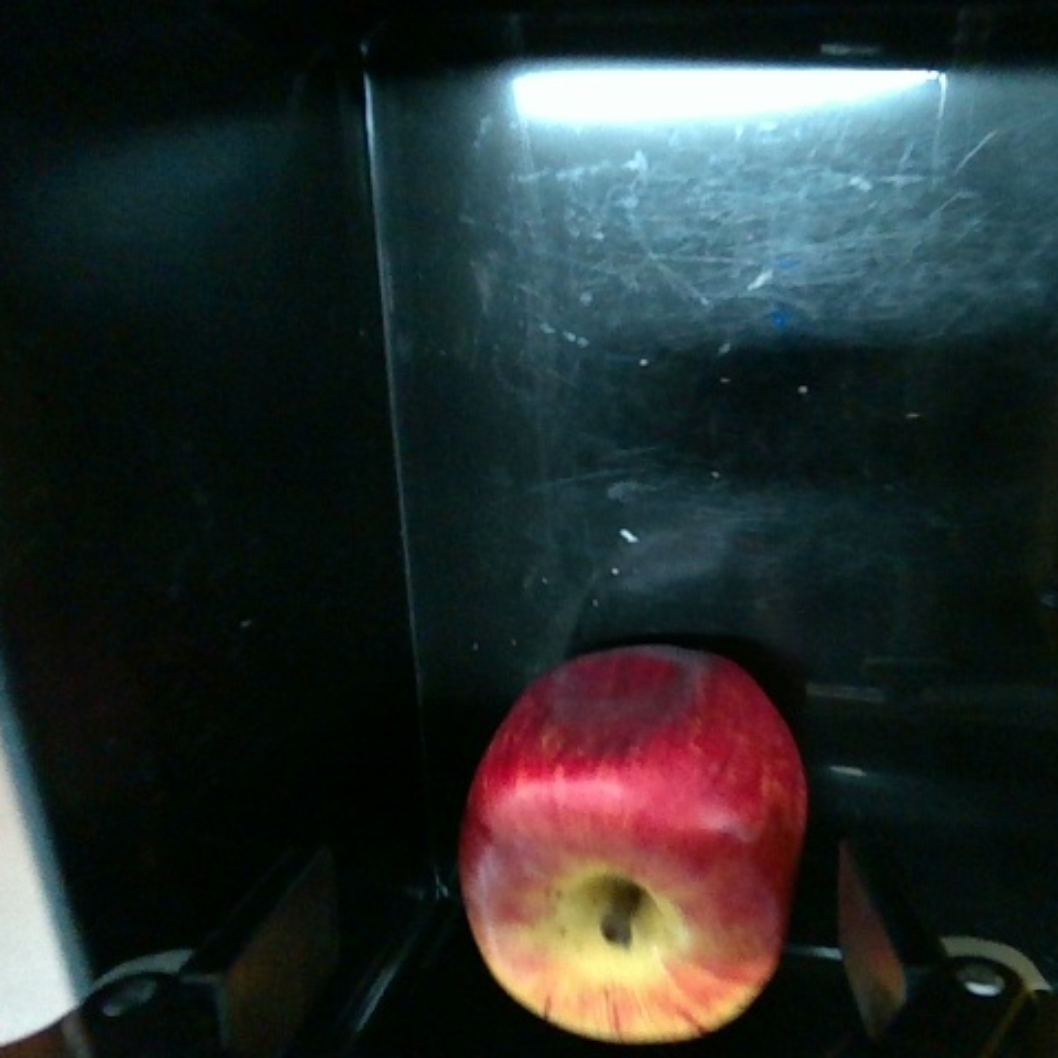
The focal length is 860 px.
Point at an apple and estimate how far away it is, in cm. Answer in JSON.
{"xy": [635, 799], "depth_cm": 14.4}
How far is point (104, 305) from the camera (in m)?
0.116
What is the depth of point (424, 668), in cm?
21.3
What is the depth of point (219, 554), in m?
0.141
